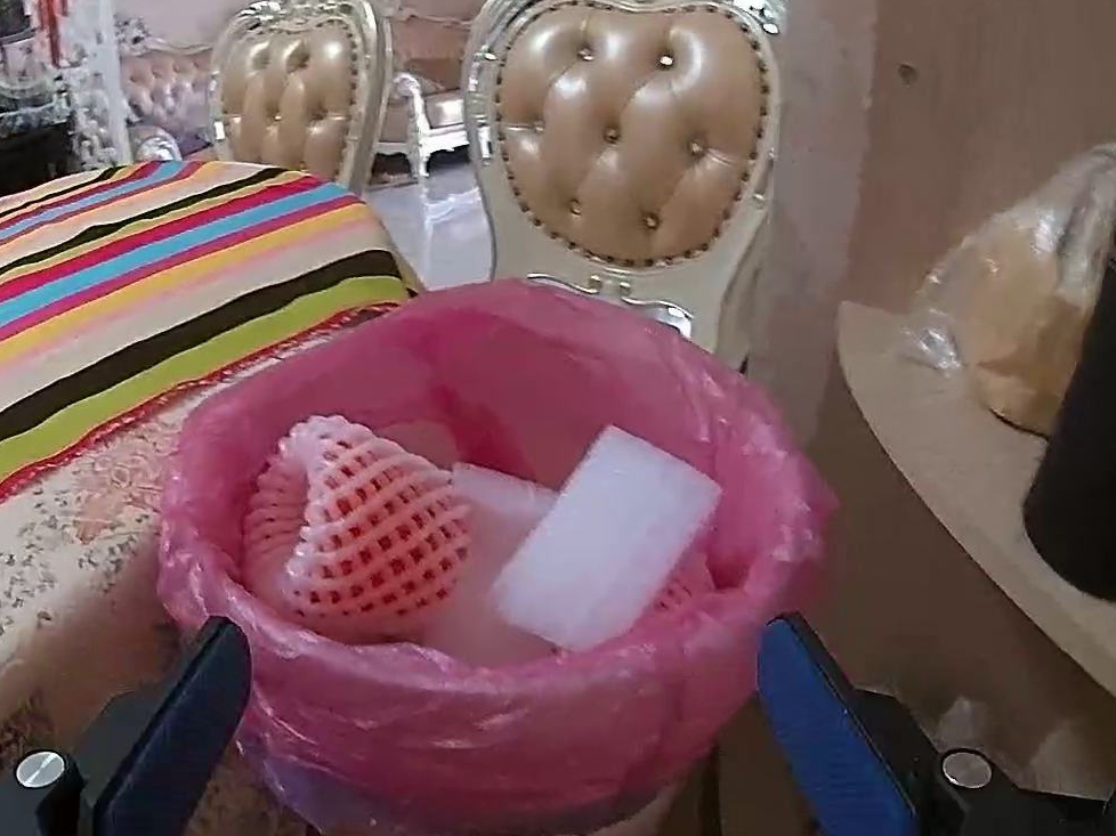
What's the straight distance from the pink bag seen at (509, 379) over to the white foam block seen at (629, 512) in cm? Tell me briefly. Answer: About 11.8 centimetres, straight-line.
Which would the camera see as farther away: the white foam block seen at (629, 512) or the pink bag? Tell me briefly. Answer: My answer is the pink bag.
how long is the white foam block seen at (629, 512)
Give it in cm. Tell me briefly. Answer: Approximately 8.1 centimetres.
